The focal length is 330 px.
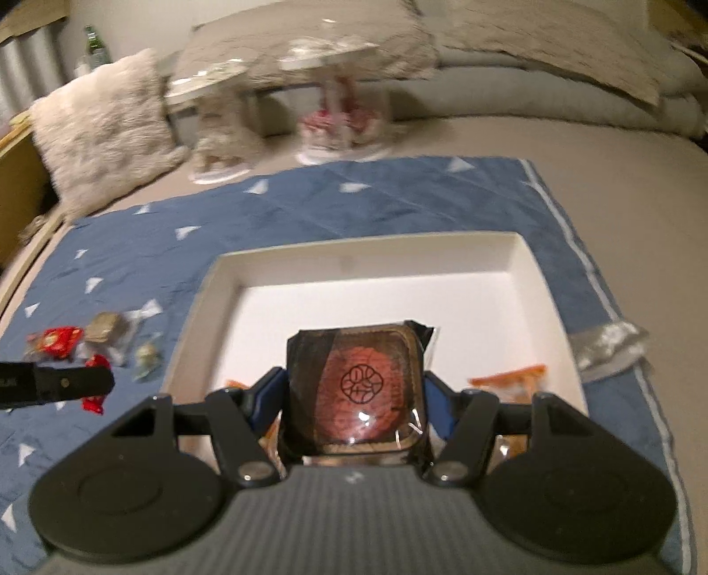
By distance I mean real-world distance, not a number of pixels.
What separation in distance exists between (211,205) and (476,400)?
0.548 meters

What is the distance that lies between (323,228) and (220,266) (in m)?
0.145

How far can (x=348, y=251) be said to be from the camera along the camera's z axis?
335 mm

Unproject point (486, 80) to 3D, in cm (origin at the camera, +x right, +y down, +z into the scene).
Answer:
(32.8, -54.9, 63.4)

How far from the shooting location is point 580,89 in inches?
23.25

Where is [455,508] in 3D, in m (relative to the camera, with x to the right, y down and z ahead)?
(0.017, 0.036, 0.046)

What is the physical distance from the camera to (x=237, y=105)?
0.555 m

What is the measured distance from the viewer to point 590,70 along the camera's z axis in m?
0.542

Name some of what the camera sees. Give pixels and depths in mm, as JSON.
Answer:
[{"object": "orange wrappers", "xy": [509, 376], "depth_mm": 233}, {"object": "white box", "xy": [486, 317], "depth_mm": 302}, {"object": "crinkled silver wrapper", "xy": [609, 343], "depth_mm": 242}]

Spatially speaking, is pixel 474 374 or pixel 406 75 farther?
pixel 406 75

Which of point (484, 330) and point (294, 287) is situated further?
point (294, 287)

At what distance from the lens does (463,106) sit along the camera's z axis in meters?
0.679

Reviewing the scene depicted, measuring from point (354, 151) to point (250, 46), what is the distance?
44.6cm

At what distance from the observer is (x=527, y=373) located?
0.749 feet

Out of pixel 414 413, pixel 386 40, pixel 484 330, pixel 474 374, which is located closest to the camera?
pixel 414 413

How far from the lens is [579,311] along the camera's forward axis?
291 mm

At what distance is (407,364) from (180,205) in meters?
0.576

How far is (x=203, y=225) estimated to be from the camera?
47.8 cm
